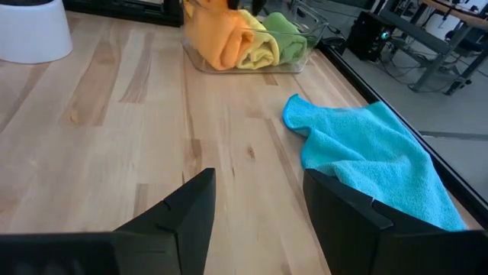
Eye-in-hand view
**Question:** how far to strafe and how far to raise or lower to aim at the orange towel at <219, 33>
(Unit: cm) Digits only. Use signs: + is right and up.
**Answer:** -4.9, 6.9

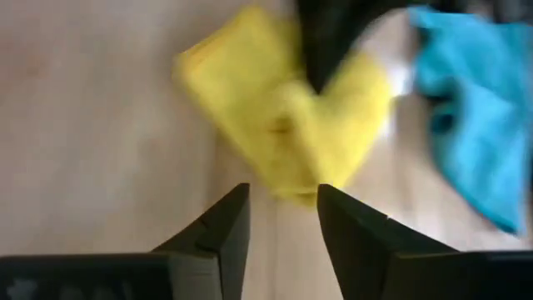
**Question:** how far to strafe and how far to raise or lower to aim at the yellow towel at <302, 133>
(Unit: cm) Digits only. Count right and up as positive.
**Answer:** 1.2, 0.7

